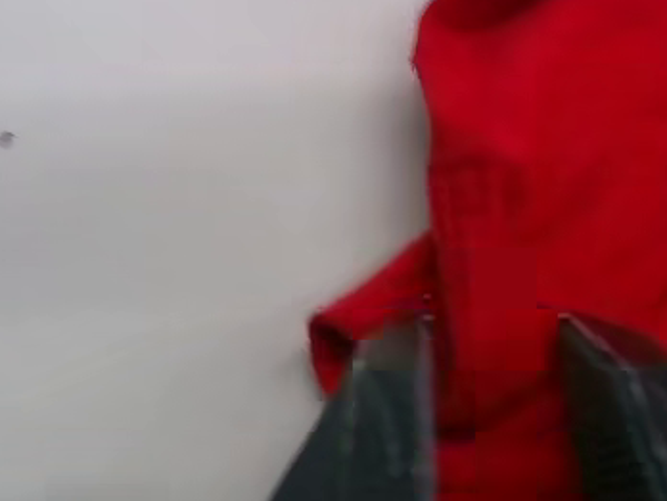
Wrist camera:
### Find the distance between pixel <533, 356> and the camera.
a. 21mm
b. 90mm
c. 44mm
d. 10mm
b.

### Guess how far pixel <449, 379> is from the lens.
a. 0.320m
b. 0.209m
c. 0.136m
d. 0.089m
d.

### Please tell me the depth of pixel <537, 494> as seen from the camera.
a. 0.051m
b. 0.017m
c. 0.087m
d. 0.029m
c.

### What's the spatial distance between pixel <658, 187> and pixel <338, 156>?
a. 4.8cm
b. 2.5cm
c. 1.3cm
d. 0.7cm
a.

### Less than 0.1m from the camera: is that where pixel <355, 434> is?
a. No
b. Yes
b.

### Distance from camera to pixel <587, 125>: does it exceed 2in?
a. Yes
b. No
a.

